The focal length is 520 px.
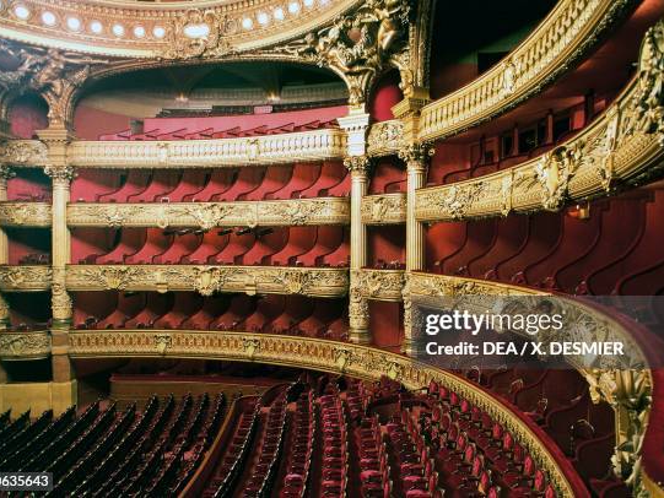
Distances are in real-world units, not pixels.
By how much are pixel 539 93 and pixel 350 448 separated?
5316mm

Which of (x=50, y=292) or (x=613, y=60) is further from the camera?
(x=50, y=292)

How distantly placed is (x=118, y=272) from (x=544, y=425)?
11.3 meters

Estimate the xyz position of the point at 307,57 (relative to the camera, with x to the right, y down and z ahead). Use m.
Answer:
(-0.58, -4.57, 12.33)

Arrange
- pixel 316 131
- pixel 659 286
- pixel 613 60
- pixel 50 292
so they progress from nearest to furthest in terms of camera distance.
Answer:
pixel 659 286 < pixel 613 60 < pixel 316 131 < pixel 50 292

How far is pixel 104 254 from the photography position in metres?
14.5

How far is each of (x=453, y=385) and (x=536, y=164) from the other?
3.90 meters

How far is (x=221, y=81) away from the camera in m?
15.6

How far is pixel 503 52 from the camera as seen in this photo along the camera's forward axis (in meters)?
10.3

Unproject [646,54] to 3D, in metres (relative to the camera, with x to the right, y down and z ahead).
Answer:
(1.73, -1.07, 2.81)

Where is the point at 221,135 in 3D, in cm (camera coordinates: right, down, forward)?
(-286, -294, 1347)

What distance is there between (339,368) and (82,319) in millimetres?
7565

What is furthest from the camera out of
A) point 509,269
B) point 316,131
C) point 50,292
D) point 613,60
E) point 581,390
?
point 50,292

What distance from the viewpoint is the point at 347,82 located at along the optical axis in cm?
1147

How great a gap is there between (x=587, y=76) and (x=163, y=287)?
10.8 metres

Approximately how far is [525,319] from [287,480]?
3.40 meters

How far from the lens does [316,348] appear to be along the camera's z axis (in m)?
11.8

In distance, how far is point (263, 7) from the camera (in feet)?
41.1

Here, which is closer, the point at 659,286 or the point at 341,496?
the point at 659,286

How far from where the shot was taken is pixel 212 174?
14.4 m

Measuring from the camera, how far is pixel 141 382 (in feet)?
44.9

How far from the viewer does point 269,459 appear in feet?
24.4

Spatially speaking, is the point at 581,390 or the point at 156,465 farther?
the point at 156,465
